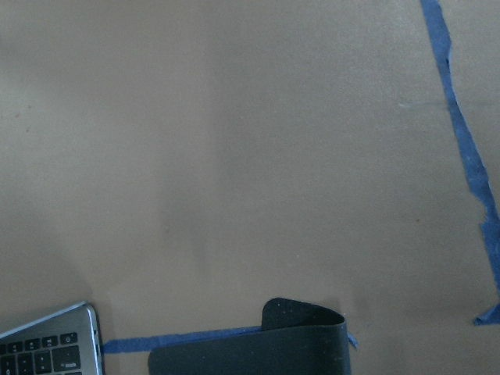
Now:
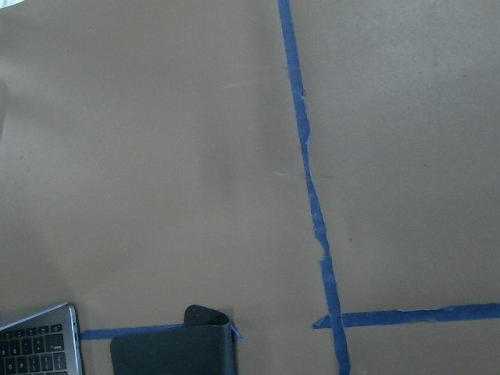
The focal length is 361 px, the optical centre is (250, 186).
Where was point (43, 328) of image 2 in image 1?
[49, 339]
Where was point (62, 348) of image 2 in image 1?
[77, 366]
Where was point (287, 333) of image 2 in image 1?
[432, 334]
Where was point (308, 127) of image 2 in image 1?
[449, 37]
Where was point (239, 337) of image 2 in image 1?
[354, 342]
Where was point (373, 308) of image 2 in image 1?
out of view
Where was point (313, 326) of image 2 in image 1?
[476, 321]
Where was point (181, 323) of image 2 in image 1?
[258, 324]
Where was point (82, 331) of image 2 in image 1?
[106, 342]
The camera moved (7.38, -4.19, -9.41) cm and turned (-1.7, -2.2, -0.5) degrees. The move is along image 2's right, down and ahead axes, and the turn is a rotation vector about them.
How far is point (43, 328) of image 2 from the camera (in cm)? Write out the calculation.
Match in image 1: (49, 339)
Lens distortion: small
Without the rotation = (49, 339) rotated by (1.7, 2.2, 0.5) degrees = (68, 322)
Disparity in x = 68 - 43 = 25 px
Pixels from centre = 68 - 250 = -182 px
Depth = (focal length · move right - pixels from centre · move ahead) / disparity = (361 · 7.38 - (-182) · (-9.41)) / 25 = (2664.18 - 1712.62) / 25 = 951.56 / 25 = 38.1 cm
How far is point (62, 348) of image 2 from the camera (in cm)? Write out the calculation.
Match in image 1: (77, 366)
Lens distortion: small
Without the rotation = (77, 366) rotated by (1.7, 2.2, 0.5) degrees = (95, 348)
Disparity in x = 95 - 62 = 33 px
Pixels from centre = 95 - 250 = -155 px
Depth = (focal length · move right - pixels from centre · move ahead) / disparity = (361 · 7.38 - (-155) · (-9.41)) / 33 = (2664.18 - 1458.55) / 33 = 1205.63 / 33 = 36.5 cm
